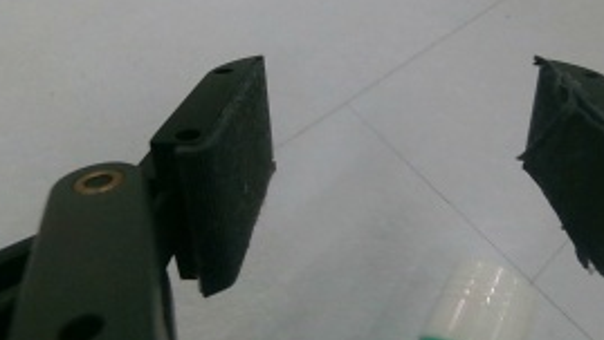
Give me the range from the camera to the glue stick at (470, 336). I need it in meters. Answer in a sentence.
Seen from the camera, the glue stick at (470, 336) lies at a depth of 0.122 meters.
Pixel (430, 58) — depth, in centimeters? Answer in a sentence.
The estimated depth of pixel (430, 58) from the camera is 19.9 centimeters.
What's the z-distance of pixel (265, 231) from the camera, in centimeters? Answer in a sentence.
In camera coordinates, pixel (265, 231) has a depth of 16.2 centimeters.
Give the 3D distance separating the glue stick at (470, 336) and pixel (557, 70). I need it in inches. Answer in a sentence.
The distance separating the glue stick at (470, 336) and pixel (557, 70) is roughly 2.8 inches.
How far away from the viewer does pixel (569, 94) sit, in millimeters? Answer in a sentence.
The estimated depth of pixel (569, 94) from the camera is 89 millimeters.
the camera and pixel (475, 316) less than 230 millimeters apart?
Yes
